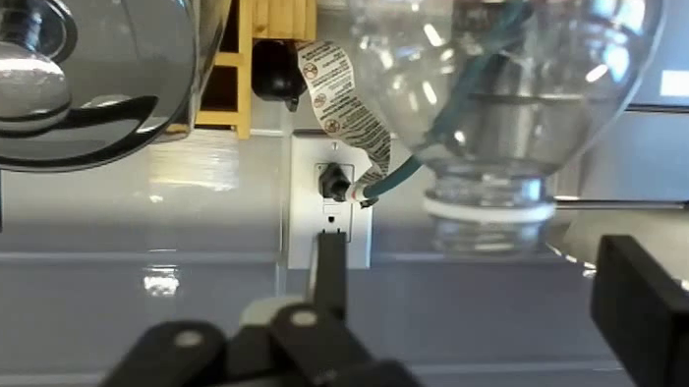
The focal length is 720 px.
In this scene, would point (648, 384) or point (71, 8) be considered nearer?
point (648, 384)

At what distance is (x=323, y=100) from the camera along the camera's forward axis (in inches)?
20.40

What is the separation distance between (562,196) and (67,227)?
38.7cm

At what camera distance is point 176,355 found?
0.110m

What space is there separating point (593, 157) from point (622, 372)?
1.294 ft

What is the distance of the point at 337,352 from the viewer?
0.112 metres

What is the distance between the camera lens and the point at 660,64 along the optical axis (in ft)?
1.156

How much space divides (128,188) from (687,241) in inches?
15.69

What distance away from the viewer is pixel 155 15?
260 mm

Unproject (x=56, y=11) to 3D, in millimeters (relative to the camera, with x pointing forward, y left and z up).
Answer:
(252, 101, 64)

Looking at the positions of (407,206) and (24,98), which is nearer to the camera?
(24,98)

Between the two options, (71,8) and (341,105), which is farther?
(341,105)

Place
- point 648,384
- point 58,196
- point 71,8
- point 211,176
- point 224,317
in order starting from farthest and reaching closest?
point 224,317, point 58,196, point 211,176, point 71,8, point 648,384

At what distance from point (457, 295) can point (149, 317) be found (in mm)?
263

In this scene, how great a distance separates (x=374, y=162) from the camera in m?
0.504

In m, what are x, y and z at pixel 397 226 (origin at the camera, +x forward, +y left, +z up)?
(0.610, -0.045, -0.028)

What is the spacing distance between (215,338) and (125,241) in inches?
19.07

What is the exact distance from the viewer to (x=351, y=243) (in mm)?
602

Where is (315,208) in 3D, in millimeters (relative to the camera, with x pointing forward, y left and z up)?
(591, 24, -13)

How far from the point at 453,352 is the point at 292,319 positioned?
543mm

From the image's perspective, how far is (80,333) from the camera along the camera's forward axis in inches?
22.96

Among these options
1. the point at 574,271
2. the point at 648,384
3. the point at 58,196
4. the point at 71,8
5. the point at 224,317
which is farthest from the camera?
the point at 574,271

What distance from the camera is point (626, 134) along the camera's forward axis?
0.356m
